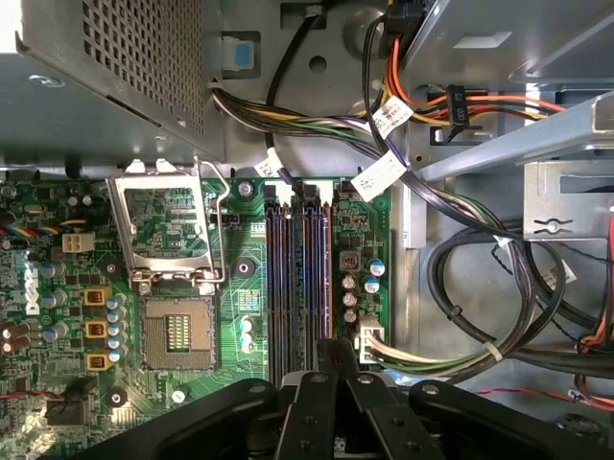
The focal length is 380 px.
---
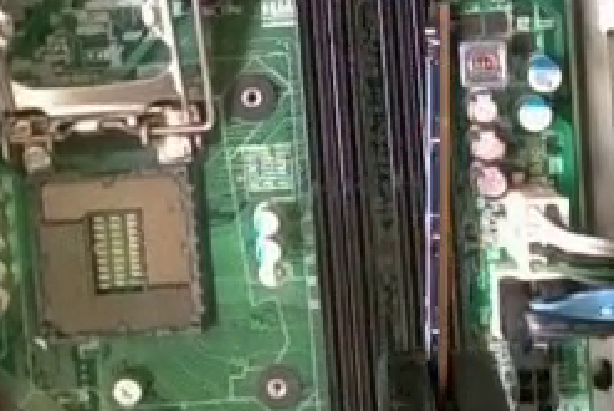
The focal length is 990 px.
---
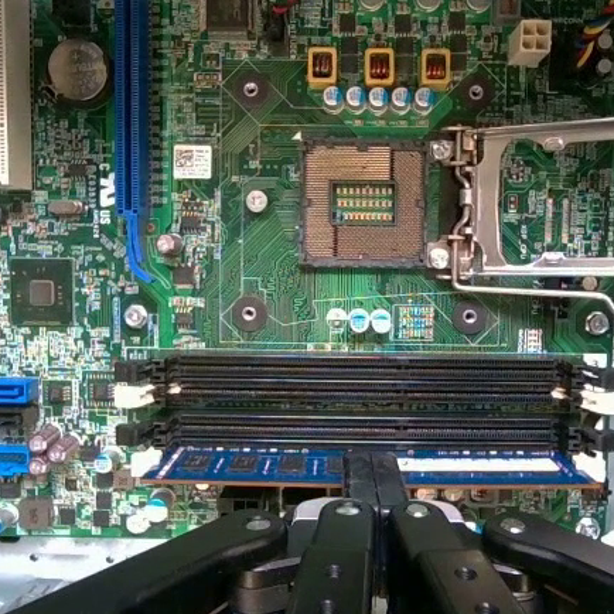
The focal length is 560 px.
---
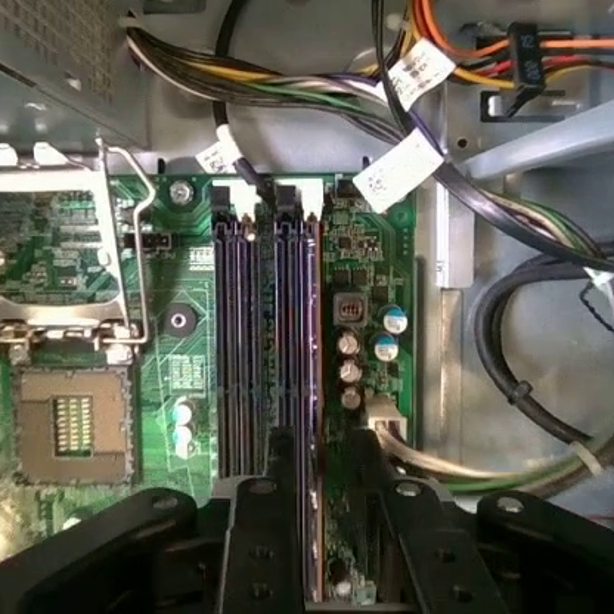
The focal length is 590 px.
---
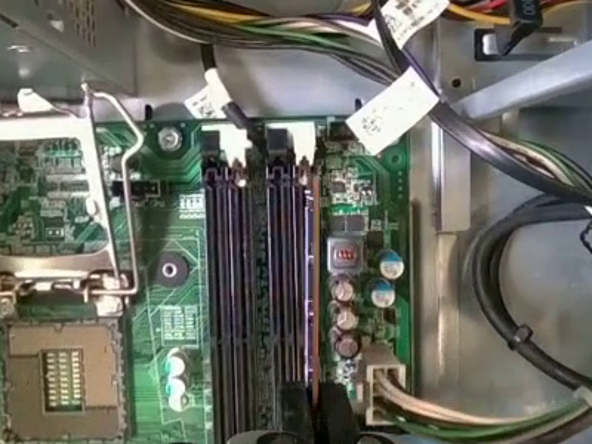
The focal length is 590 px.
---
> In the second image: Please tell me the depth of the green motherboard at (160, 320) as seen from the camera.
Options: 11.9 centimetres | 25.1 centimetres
25.1 centimetres
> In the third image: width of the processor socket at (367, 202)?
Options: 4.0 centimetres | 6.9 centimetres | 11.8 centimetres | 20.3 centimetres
4.0 centimetres
